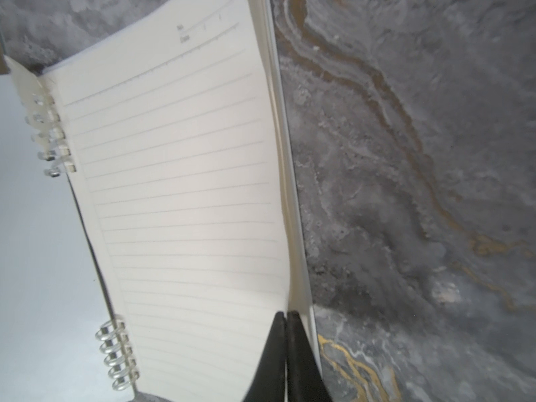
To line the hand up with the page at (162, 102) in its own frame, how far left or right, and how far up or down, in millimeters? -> 63 millimeters to the left, then 77 millimeters up.
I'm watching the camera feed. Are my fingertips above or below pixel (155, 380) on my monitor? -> Above.
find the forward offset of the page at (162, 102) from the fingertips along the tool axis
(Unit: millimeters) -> 55 millimeters.
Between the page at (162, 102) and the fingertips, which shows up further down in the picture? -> The fingertips.
